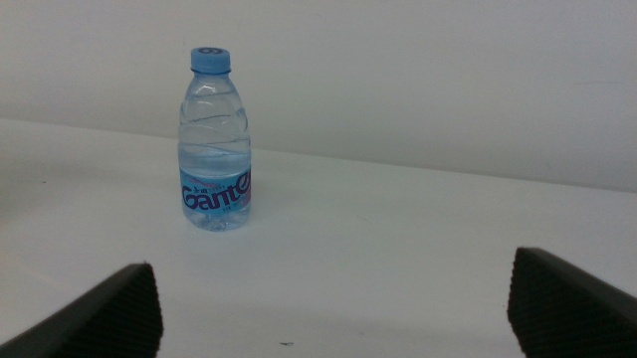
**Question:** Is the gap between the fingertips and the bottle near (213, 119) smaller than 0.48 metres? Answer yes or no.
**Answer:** yes

